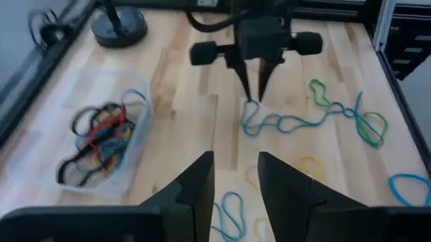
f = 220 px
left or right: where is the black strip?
right

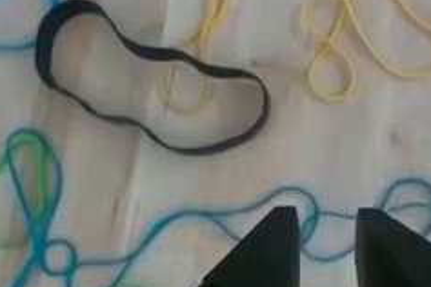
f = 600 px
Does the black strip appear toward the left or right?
left

